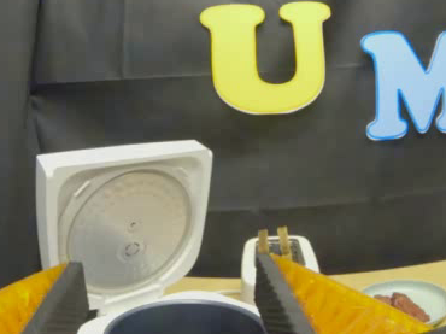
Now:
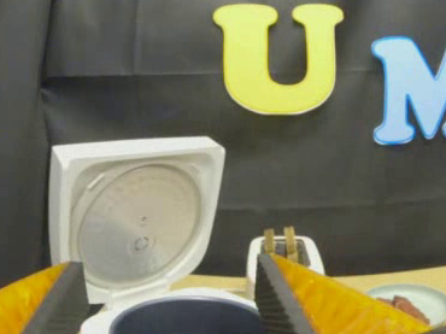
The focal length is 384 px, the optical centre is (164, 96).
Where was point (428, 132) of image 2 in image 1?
[421, 126]
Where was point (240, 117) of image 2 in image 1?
[230, 118]
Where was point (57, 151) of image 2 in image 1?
[41, 160]
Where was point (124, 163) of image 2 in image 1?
[110, 170]
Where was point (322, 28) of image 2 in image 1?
[310, 25]
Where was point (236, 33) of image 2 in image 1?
[223, 33]
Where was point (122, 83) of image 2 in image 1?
[111, 88]
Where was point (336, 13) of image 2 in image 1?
[324, 10]
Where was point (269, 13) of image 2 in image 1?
[256, 13]
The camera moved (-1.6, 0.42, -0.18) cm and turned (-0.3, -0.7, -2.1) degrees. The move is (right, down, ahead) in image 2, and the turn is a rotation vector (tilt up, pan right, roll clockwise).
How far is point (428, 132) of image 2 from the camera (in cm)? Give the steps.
In image 1: (421, 126)
Lens distortion: too large to triangulate
Estimated depth ~ 86.8 cm
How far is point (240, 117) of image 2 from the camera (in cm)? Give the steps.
In image 1: (230, 118)
Lens distortion: small
With the camera's turn undone = (230, 118) rotated by (0.3, 0.7, 2.1) degrees = (234, 119)
Disparity in x = 234 - 240 = -6 px, too small to triangulate
Estimated depth ~ 100.4 cm
